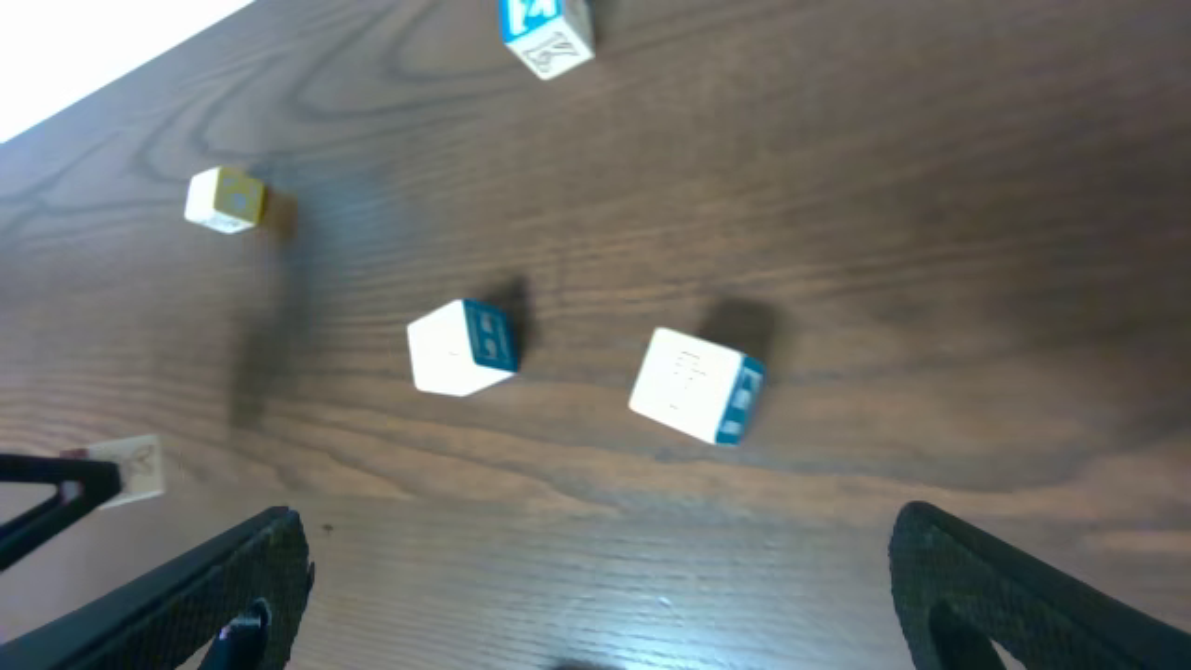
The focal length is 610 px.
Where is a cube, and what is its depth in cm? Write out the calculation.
Position in the image: (540, 47)
Edges: (505, 40), (592, 40)
Apparent size = 592 − 505 = 87 px
True size ≈ 3.9 cm
Depth = focal length × true size / apparent size = 610 × 3.9 / 87 = 27.3 cm
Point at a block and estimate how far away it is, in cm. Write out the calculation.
Position in the image: (696, 389)
Edges: (643, 365), (752, 408)
Apparent size = √((752 − 643)² + (408 − 365)²) = 117 px
True size ≈ 3.9 cm
Depth = focal length × true size / apparent size = 610 × 3.9 / 117 = 20.3 cm
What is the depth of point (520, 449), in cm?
25.3
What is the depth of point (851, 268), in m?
0.20
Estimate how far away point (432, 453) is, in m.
0.28
